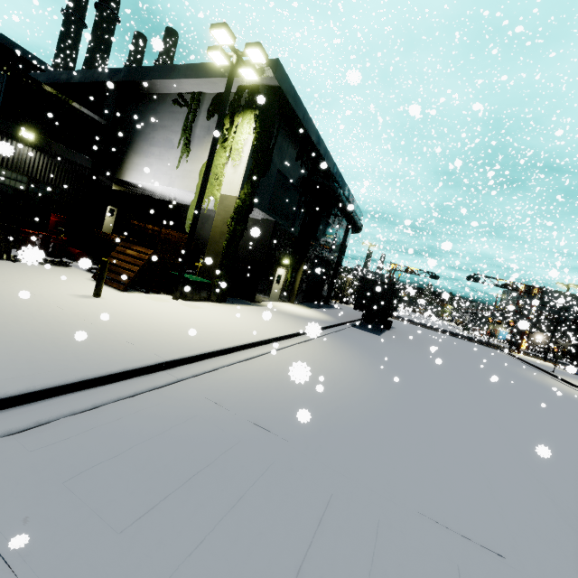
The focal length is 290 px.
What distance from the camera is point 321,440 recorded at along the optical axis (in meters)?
4.71

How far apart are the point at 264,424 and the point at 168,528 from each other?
2.22m

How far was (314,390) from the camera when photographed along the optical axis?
268 inches

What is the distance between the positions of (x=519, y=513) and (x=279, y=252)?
645 inches

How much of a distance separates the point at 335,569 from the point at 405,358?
12434mm

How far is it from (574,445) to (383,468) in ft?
24.7

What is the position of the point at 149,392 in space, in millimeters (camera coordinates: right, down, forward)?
(-2297, 1702, 4758)

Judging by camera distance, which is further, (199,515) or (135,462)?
(135,462)

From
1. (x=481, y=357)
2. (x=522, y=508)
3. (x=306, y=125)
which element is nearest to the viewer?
(x=522, y=508)

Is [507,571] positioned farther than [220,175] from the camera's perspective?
No

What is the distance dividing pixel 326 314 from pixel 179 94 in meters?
16.1

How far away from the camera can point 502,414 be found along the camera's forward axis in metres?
9.12

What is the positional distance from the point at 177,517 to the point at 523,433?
9.12 m

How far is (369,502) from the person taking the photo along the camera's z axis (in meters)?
3.61

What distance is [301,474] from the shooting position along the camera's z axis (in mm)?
3787

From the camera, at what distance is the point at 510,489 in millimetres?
4797

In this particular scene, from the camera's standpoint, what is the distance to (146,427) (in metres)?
3.86

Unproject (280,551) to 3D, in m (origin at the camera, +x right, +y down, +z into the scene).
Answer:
(-0.08, 2.41, 2.66)

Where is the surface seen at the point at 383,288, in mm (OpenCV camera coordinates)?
(6460, -31, 19781)

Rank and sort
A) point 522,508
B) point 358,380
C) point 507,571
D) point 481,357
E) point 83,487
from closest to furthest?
point 83,487 < point 507,571 < point 522,508 < point 358,380 < point 481,357

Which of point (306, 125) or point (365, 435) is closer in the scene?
point (365, 435)

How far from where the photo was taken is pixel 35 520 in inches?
92.7

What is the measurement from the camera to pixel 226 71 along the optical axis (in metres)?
12.9
